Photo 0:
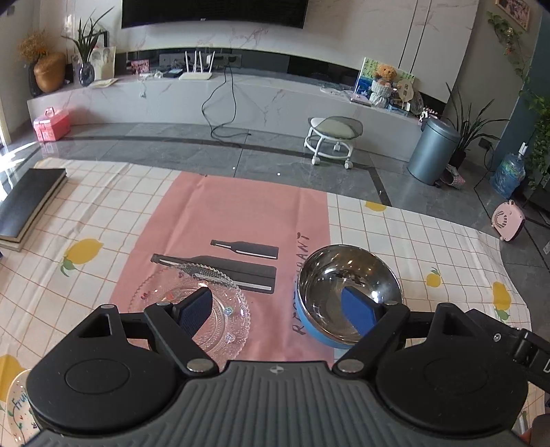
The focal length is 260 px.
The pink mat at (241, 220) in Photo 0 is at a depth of 40 cm.
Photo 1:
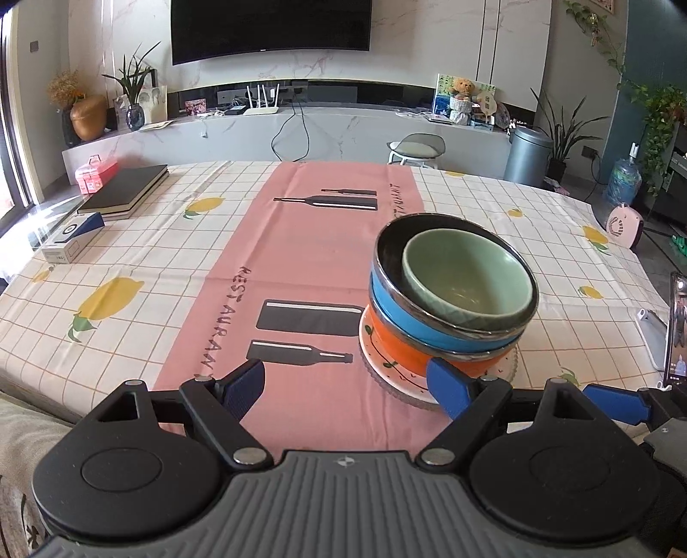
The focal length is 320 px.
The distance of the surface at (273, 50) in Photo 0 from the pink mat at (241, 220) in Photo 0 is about 146 cm.
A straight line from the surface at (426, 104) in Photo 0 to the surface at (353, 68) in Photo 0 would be 62 cm long.
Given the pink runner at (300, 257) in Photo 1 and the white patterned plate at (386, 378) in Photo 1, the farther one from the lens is the pink runner.
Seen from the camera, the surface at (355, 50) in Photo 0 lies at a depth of 129 cm.
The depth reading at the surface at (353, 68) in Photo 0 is 138 cm.
